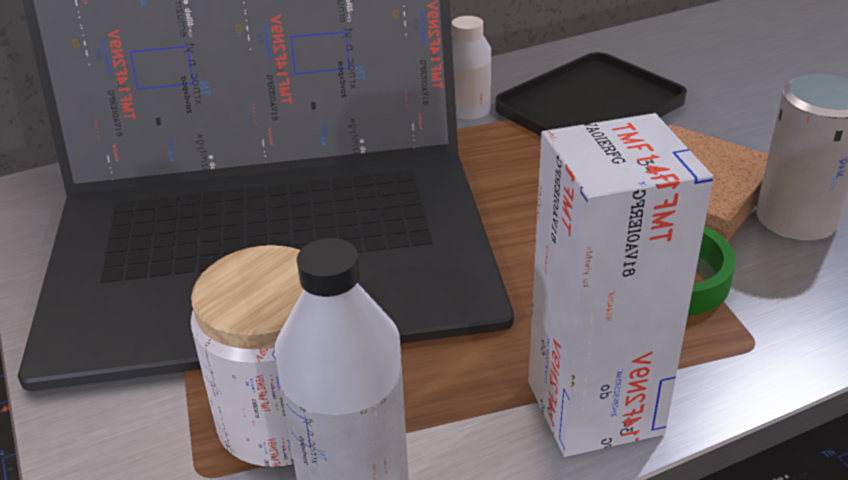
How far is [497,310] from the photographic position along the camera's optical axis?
68.7 cm

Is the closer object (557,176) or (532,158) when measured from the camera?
(557,176)

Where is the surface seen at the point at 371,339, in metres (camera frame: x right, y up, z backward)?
(-0.026, -0.050, -0.468)

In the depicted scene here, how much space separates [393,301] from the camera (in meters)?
0.699

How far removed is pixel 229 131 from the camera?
82.8 centimetres

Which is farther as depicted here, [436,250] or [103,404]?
[436,250]

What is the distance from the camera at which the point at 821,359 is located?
65.4 centimetres

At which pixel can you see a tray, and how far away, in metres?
[589, 94], 0.964 metres

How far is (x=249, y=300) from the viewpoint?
54.3cm

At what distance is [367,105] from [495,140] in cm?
13.9

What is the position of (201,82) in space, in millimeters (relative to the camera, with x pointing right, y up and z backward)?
(-194, 137, -809)

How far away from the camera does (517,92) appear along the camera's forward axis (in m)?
0.965

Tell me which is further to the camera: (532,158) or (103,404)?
(532,158)

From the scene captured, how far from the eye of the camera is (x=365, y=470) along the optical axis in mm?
505

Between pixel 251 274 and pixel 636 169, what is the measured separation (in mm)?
235

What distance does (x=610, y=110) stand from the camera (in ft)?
3.072

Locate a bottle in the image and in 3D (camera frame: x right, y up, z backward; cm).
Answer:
(341, 373), at (-4.1, -6.6, -46.3)

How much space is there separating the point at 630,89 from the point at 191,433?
586mm

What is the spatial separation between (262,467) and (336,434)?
0.131m
